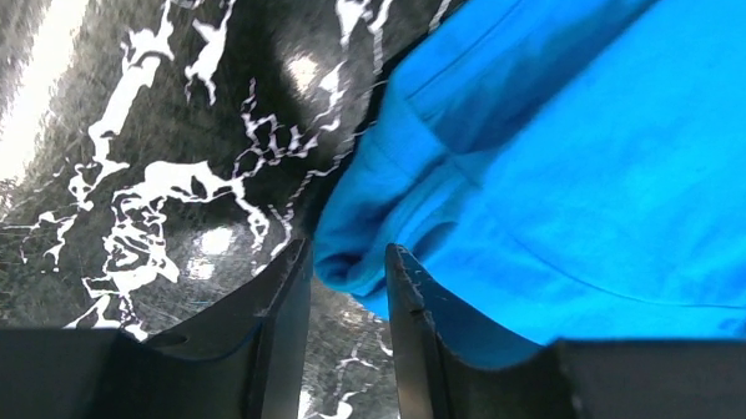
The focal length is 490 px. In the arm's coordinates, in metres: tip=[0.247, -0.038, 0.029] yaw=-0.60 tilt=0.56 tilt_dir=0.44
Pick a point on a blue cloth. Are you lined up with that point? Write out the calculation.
Blue cloth: at (557, 152)
Where the gripper would land: (335, 236)
Error right in the image ≈ 0.081 m
Error up in the image ≈ 0.023 m
Image right, in the arm's axes = (cos(yaw), sin(yaw)) = (cos(-0.60), sin(-0.60)) = (0.825, -0.565)
Image up, in the arm's axes = (-sin(yaw), cos(yaw)) = (0.565, 0.825)
Move = error right × image right + error up × image up = 0.081 × (0.825, -0.565) + 0.023 × (0.565, 0.825) = (0.080, -0.027) m
New position = tip + move = (0.247, -0.038) + (0.080, -0.027) = (0.327, -0.065) m
Distance to move = √(0.080² + (-0.027)²) = 0.084 m
Lined up (within 0.02 m)? 0.084 ≥ 0.02, so no
